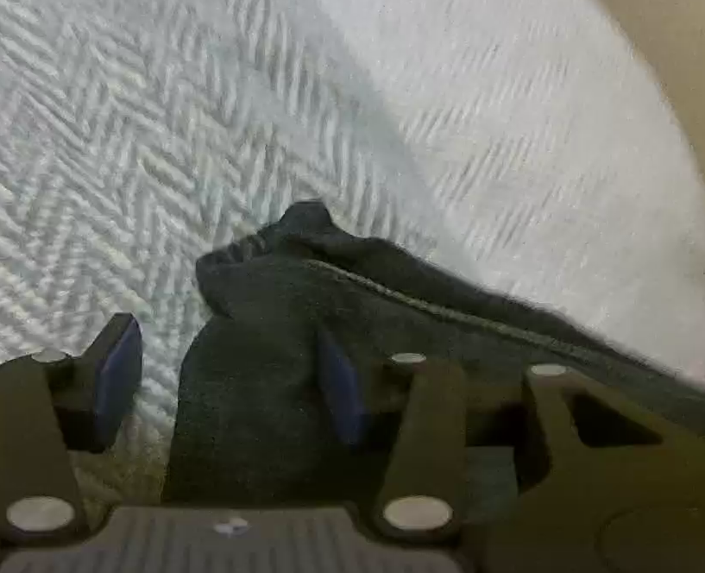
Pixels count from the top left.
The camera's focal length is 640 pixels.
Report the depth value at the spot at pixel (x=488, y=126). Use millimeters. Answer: The camera is 233 mm from the spot at pixel (x=488, y=126).
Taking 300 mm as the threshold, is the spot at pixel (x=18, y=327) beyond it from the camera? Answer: no
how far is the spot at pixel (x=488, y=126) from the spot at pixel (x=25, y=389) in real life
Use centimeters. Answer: I get 19.3 cm.
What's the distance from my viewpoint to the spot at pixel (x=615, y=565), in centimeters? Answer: It's roughly 6.1 cm from the lens.
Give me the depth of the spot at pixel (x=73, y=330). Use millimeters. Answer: Somewhere near 139 mm.
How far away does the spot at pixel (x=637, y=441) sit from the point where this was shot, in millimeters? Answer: Approximately 86 mm.
